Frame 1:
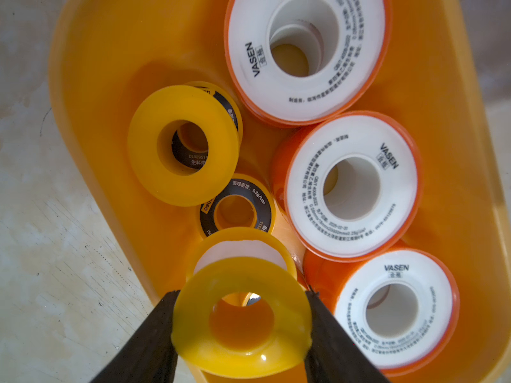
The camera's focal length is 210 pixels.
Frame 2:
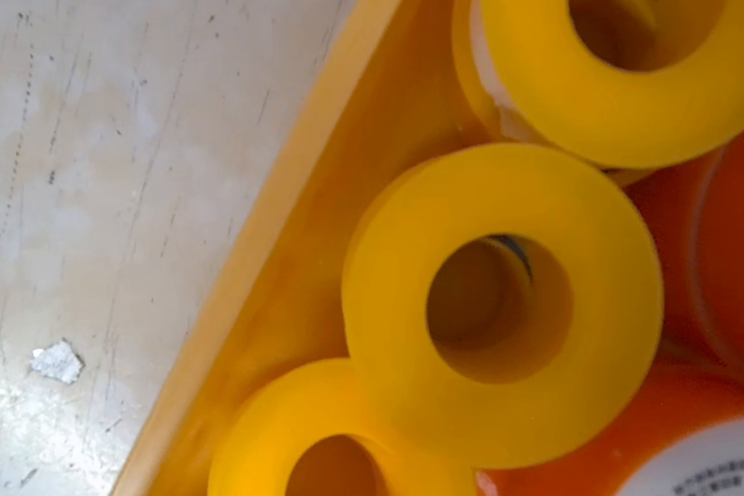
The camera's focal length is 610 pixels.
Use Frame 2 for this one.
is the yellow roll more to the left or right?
right
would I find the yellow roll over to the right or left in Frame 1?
left
